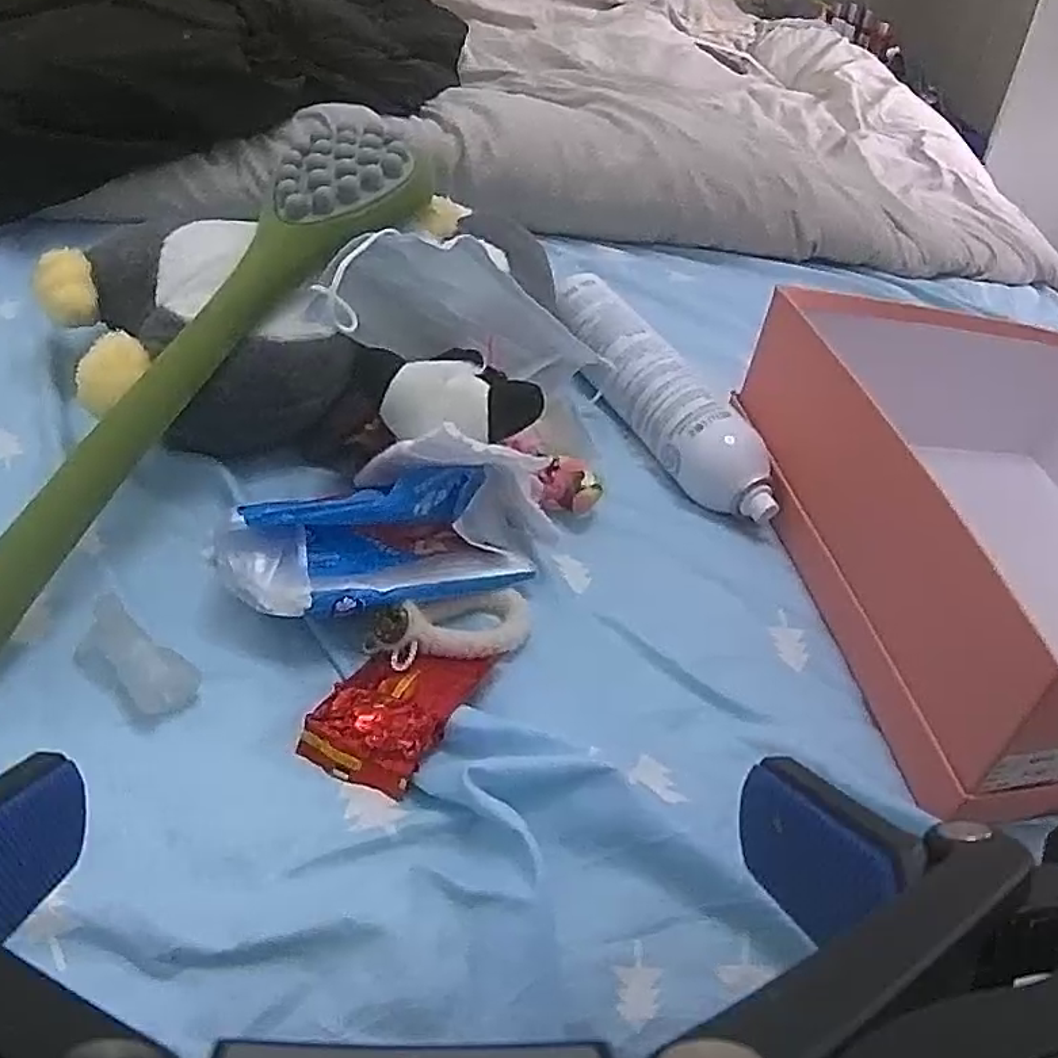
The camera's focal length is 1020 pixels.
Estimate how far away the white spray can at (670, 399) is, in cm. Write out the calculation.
Physical span ≈ 5.5 cm
Edges: (634, 433), (696, 376)
Span in pixels = √((696 − 634)² + (433 − 376)²) = 84 px
Distance = focal length × physical span ÷ span in pixels = 1020 × 5.5 ÷ 84 = 66.8 cm
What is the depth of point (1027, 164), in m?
1.865
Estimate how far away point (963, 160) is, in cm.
120.6
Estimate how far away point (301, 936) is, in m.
0.364
